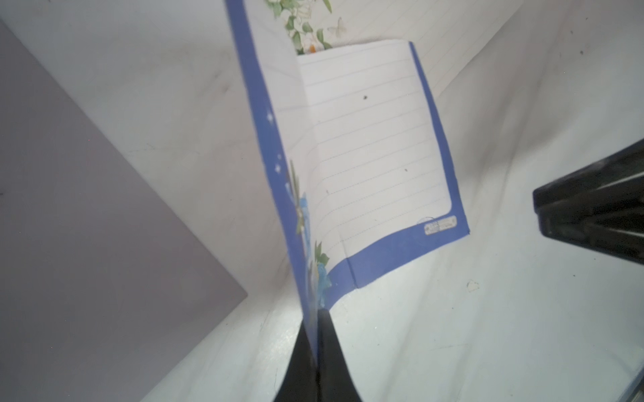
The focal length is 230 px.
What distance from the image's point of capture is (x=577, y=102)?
182 millimetres

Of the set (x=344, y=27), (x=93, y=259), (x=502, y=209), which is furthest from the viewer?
(x=502, y=209)

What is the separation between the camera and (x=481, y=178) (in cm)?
16.1

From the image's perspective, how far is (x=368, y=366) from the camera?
143 mm

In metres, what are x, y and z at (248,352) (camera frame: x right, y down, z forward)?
(-0.040, 0.082, 0.126)

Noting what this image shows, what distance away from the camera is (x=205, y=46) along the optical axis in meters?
0.12

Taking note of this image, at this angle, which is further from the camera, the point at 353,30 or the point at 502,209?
the point at 502,209

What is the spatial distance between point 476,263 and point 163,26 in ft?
0.77

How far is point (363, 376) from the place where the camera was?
0.466 feet

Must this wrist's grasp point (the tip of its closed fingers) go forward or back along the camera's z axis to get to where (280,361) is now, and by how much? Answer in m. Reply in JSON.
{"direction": "forward", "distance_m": 0.035}

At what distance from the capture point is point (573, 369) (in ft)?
0.60

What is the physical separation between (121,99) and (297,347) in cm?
13.3

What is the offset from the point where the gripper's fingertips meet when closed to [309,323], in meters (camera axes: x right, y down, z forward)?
(-0.004, -0.006, -0.011)

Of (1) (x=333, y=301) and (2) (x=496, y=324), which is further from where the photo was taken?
(2) (x=496, y=324)

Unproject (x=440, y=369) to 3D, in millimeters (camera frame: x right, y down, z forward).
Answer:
(83, 112, 155)

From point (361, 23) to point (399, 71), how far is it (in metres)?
0.04

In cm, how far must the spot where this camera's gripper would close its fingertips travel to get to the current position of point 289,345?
5.1

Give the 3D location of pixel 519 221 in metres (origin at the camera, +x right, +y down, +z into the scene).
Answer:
(0.150, 0.018, 0.169)

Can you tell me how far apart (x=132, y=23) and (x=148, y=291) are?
126 millimetres

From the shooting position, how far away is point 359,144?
139 mm

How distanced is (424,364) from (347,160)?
0.14 meters

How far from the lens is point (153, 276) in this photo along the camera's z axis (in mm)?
115

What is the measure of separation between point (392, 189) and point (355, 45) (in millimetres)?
86

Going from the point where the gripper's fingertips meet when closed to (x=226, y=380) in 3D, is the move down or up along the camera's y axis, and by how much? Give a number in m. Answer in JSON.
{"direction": "down", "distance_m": 0.044}

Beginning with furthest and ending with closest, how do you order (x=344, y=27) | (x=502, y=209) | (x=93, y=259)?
(x=502, y=209) > (x=344, y=27) > (x=93, y=259)

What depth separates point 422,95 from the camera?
0.15 meters
